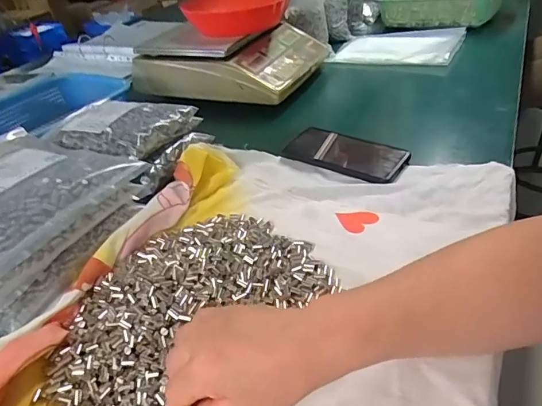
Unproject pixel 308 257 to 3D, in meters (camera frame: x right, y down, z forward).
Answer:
(0.039, 0.056, 0.438)

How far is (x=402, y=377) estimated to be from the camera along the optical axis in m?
0.319

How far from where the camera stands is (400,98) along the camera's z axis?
0.793 m

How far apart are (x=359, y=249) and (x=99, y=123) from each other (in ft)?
1.162

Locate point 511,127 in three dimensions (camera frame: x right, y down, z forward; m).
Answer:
(0.331, -0.104, 0.588)

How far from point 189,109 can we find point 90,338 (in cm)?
31.9

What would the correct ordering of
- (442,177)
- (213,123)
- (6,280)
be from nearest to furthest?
(6,280) < (442,177) < (213,123)

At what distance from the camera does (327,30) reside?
3.213 feet

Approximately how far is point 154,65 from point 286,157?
1.179ft

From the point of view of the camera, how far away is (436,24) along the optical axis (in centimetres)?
95.6

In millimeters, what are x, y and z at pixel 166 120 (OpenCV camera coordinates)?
(-134, -105, 545)

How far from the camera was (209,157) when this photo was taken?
55.6 cm

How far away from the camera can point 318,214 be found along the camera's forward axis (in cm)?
49.6

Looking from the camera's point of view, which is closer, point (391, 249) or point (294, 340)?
point (294, 340)

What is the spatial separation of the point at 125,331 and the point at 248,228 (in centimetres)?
17.6

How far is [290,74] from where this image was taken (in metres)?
0.780

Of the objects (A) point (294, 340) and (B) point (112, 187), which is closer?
(A) point (294, 340)

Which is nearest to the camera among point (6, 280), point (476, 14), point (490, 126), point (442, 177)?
point (6, 280)

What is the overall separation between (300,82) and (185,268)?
0.490m

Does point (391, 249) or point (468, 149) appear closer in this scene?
point (391, 249)

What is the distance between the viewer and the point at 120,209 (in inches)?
19.11

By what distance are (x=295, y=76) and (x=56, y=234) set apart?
0.514 meters

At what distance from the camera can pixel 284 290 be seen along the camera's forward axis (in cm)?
39.9
